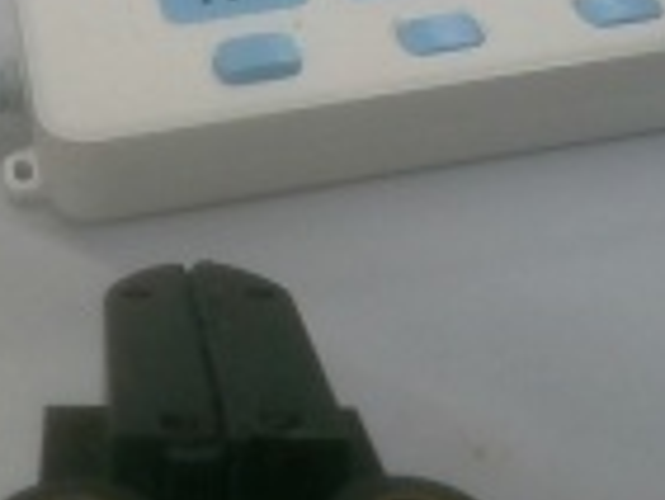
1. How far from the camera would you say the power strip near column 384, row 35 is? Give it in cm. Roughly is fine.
About 24 centimeters.
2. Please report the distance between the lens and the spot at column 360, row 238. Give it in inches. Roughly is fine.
About 9 inches.
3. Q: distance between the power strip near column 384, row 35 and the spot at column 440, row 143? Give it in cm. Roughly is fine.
About 3 centimeters.
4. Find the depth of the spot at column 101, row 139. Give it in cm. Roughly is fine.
About 21 centimeters.
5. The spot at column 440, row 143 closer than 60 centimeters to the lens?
Yes.
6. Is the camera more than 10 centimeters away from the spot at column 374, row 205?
Yes.
